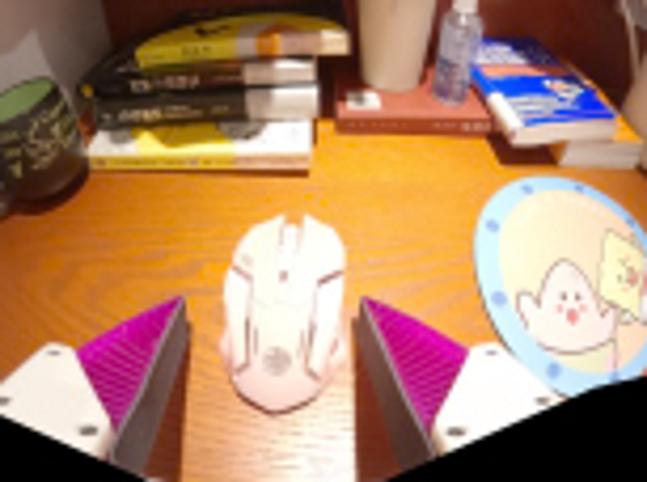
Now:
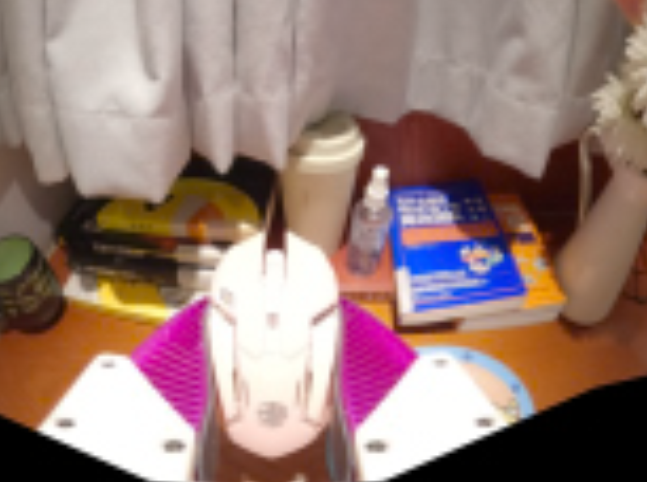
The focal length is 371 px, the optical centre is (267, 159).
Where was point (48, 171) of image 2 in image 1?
out of view
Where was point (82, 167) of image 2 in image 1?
out of view
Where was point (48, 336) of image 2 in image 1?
[62, 211]
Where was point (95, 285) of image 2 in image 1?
[130, 136]
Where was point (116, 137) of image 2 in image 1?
out of view
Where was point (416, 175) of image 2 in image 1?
hidden
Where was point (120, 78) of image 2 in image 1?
out of view
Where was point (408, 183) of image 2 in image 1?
hidden
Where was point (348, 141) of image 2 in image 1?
out of view
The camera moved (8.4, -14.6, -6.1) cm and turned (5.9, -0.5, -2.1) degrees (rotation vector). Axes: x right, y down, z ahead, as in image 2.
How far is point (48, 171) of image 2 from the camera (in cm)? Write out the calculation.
In image 1: out of view, so can't triangulate
Depth by eye: about 27.7 cm
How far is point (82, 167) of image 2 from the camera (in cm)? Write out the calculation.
In image 1: out of view, so can't triangulate
Depth by eye: about 26.5 cm
